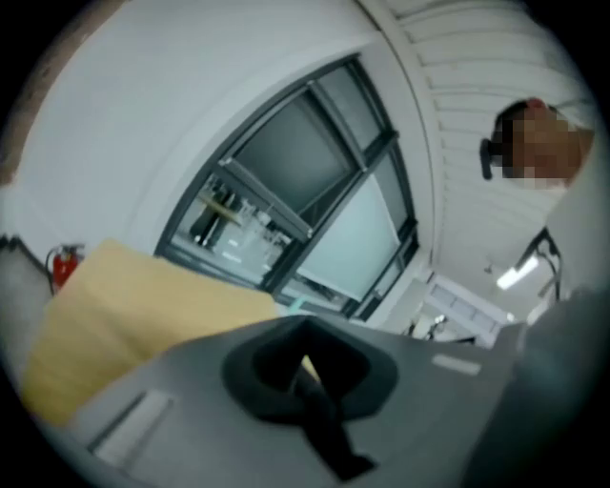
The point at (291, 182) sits 45 inches from the camera.
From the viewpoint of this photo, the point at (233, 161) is 28 inches away.
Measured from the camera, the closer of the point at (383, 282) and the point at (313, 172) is the point at (313, 172).
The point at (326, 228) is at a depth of 47 inches.
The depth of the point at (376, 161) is 46 inches.
